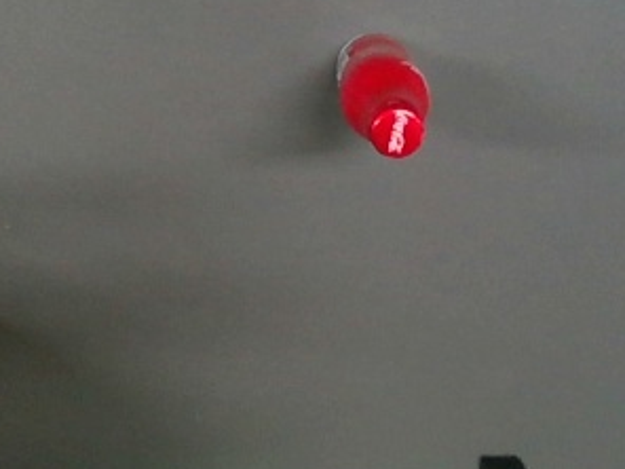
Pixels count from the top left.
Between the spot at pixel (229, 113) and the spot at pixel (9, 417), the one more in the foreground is the spot at pixel (229, 113).
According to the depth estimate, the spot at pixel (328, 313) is 658 mm from the camera.
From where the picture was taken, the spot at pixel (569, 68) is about 588 mm away.
